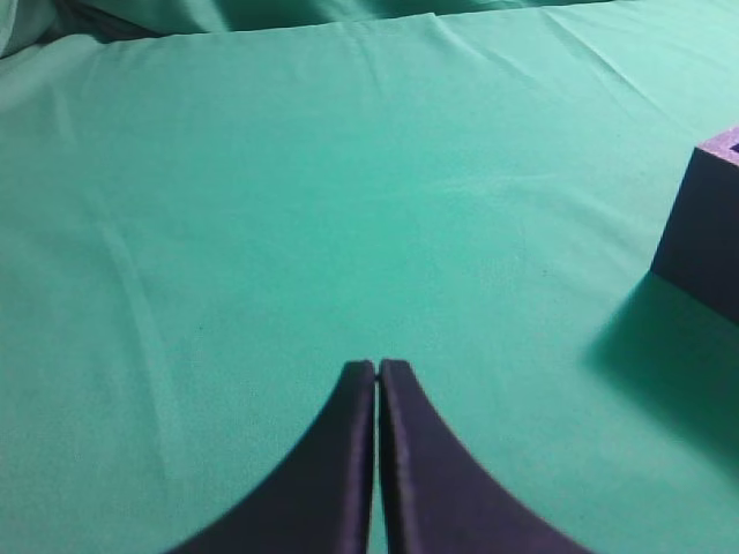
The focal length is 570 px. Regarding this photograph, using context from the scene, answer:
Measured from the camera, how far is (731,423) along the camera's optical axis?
9.84 inches

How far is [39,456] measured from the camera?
0.839 feet

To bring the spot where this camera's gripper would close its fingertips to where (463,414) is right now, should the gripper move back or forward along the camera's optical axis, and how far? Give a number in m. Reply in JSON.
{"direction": "forward", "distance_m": 0.138}

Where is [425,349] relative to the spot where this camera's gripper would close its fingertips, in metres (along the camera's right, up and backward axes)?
(0.026, -0.014, -0.165)

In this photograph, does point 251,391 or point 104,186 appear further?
point 104,186

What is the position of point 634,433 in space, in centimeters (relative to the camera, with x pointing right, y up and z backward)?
(11.5, -7.6, -24.9)

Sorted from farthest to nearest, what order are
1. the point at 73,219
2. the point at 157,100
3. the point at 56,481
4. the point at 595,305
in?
the point at 157,100 → the point at 73,219 → the point at 595,305 → the point at 56,481

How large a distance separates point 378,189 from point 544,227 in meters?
0.11

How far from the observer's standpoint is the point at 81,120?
0.46m

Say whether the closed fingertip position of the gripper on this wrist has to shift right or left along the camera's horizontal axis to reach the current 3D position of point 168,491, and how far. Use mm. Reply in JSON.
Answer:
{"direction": "left", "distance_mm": 87}

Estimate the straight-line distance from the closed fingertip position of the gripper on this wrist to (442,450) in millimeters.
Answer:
40

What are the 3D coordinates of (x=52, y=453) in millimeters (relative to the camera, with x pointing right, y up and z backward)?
(-142, -88, -257)

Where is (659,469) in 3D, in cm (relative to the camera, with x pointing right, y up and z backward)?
(12.0, -8.7, -23.7)

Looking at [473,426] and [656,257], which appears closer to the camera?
[473,426]

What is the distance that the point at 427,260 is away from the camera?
33.3cm

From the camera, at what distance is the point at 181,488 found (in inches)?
9.52

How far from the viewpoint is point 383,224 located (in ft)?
1.17

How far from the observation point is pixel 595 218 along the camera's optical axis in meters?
0.36

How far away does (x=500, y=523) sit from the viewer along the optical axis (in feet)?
0.21

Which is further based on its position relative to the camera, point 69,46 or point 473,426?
point 69,46

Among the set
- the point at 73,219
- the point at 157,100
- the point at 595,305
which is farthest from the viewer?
the point at 157,100

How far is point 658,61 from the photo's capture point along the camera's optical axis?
0.51 metres

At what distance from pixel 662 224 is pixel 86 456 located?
338 millimetres

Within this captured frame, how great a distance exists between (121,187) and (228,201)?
3.09 inches

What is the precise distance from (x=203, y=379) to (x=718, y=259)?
25.7 centimetres

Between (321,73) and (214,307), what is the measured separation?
0.28 metres

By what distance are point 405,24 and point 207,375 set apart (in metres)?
0.43
